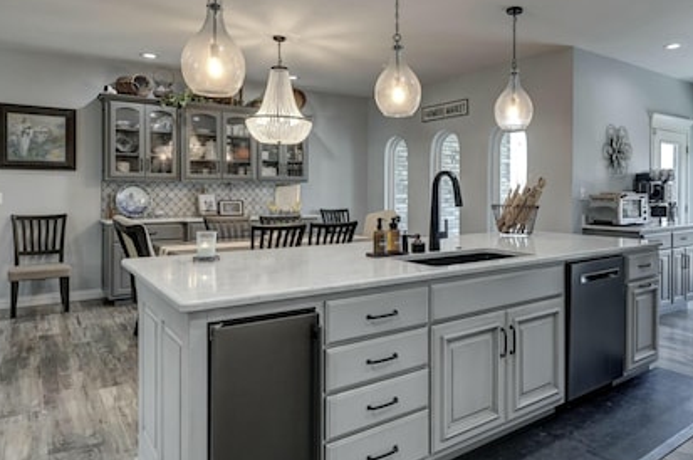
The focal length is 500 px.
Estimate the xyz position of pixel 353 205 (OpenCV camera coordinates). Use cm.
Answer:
(14, -39, 772)

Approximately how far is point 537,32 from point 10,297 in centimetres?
563

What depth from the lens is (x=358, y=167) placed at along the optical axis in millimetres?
7693

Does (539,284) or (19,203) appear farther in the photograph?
(19,203)

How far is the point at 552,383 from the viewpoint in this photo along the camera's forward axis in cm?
261

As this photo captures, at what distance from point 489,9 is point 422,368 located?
2862 millimetres

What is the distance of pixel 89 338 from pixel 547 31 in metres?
4.71

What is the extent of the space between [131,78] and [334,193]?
118 inches

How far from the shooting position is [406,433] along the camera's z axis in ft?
6.91

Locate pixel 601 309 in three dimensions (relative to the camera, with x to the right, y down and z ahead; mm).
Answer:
(1499, 470, 2791)

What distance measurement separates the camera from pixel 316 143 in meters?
7.37

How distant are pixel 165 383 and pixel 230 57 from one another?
1591mm

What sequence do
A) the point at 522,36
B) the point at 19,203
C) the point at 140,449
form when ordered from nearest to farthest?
the point at 140,449 → the point at 522,36 → the point at 19,203

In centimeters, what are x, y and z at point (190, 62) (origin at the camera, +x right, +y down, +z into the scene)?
(-78, -86, 264)

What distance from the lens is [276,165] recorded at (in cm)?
678

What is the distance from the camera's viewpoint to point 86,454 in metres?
2.71

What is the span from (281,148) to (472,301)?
4.90 meters

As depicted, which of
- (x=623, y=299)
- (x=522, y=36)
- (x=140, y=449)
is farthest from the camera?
(x=522, y=36)

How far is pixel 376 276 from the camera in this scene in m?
2.03

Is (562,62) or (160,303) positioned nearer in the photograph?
(160,303)

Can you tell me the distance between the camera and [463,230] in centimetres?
620

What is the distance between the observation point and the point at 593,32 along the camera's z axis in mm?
4071

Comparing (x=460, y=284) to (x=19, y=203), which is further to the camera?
(x=19, y=203)
